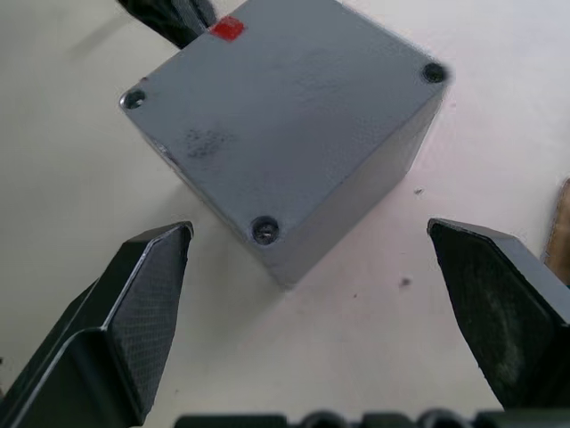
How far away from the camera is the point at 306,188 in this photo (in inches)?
3.74

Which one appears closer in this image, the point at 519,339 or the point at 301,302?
the point at 519,339

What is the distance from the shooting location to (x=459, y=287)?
86mm

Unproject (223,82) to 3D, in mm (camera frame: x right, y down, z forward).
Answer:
(-19, -41, 109)

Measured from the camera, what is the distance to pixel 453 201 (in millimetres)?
140

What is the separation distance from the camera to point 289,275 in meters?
0.12

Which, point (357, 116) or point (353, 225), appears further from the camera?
point (353, 225)

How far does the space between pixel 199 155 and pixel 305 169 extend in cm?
3.1

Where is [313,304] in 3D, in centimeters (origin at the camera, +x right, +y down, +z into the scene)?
(1.1, 3.5, 13.3)

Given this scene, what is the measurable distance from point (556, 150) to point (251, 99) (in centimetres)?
13.0

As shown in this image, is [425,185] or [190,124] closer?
[190,124]

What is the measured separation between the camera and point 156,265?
0.257 feet

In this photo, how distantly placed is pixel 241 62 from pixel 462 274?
0.09 meters

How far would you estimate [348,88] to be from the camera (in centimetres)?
10.2

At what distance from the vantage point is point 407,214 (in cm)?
14.1

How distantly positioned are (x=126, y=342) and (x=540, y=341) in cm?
7.4

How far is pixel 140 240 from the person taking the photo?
0.268ft
